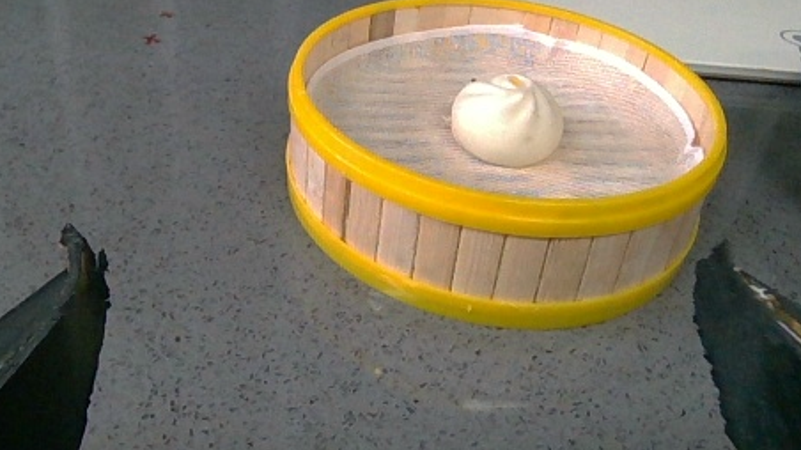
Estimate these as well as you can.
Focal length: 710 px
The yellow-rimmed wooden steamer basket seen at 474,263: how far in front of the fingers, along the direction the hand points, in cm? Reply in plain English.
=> Projected onto the approach axis, the distance from the fingertips to the yellow-rimmed wooden steamer basket seen at 474,263 comes to 14.4 cm.
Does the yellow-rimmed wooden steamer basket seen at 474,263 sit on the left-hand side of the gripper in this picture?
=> No
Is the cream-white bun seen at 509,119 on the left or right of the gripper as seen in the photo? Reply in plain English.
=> Horizontally, the cream-white bun seen at 509,119 is offset from the gripper to the right.
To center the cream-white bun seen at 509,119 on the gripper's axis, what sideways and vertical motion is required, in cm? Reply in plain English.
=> In the gripper frame, pointing the fingers straight at the cream-white bun seen at 509,119 calls for a shift of 7.9 cm right and 9.7 cm down.
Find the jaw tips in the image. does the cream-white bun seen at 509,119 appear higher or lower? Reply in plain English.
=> The cream-white bun seen at 509,119 is higher in the image.
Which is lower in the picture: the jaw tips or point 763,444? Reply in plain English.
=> Point 763,444 is lower in the picture.
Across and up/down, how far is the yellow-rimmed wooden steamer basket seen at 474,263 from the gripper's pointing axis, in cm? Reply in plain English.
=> To center the yellow-rimmed wooden steamer basket seen at 474,263 on the tool axis, the gripper moves 4.9 cm right and 11.8 cm down.
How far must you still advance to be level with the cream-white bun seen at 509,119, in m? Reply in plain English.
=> Along the gripper's pointing direction, the cream-white bun seen at 509,119 lies ahead of the fingertips by 0.226 m.
